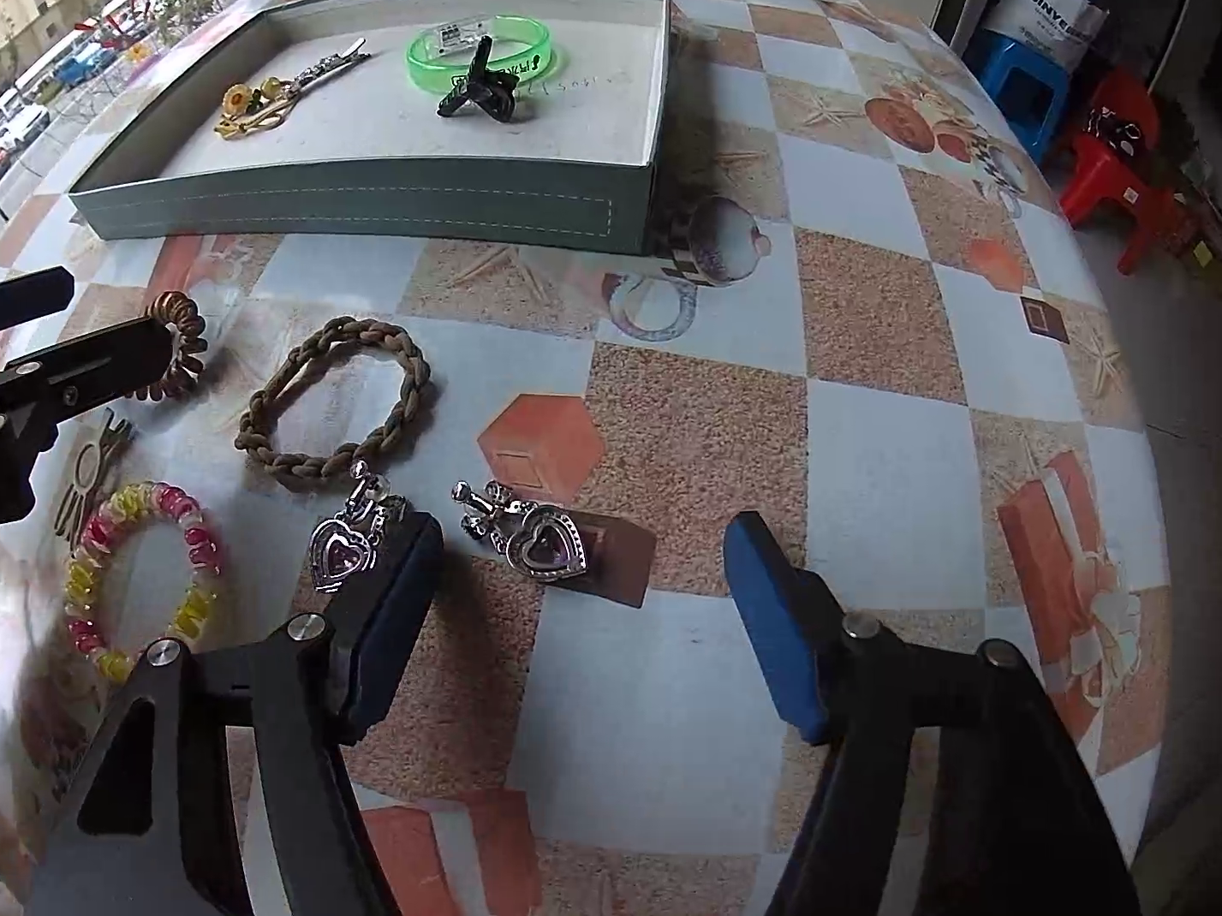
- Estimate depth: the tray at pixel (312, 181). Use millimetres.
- 152 mm.
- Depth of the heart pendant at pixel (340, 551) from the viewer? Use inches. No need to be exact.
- 5 in.
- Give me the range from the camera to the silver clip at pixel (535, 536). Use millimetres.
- 120 mm.
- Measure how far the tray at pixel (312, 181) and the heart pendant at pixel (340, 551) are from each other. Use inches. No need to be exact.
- 5 in.
